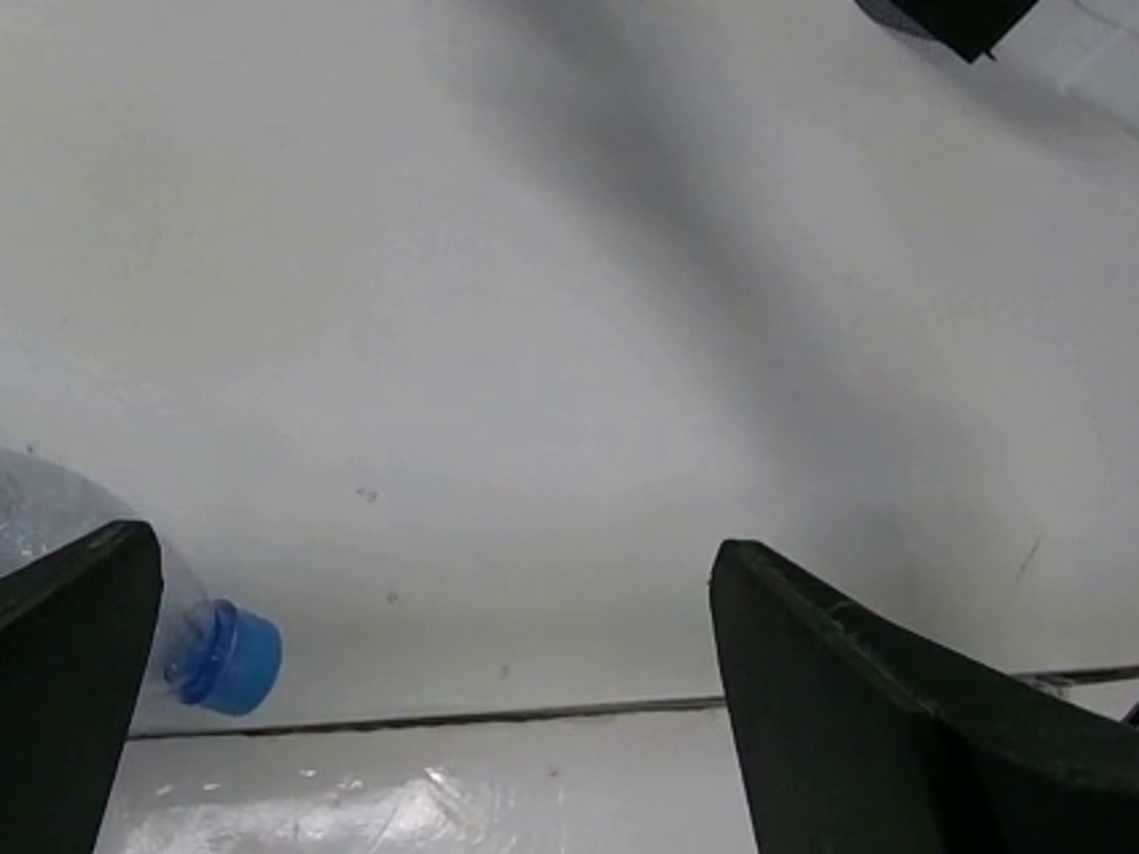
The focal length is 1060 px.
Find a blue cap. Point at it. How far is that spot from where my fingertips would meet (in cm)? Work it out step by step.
Where the fingertips would meet: at (429, 552), depth ≈ 14.9 cm
Blue cap: at (248, 672), depth ≈ 32.4 cm
Ahead = object depth - fingertip depth = 32.4 - 14.9 = 17.5 cm
Right of the fingertips ≈ -6.3 cm
Down from the fingertips ≈ 5.7 cm
Distance = √(ahead² + right² + down²) = √(17.5² + (-6.3)² + 5.7²) = 19.5 cm
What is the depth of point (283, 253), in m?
0.367
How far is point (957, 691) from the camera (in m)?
0.088
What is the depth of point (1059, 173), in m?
0.679
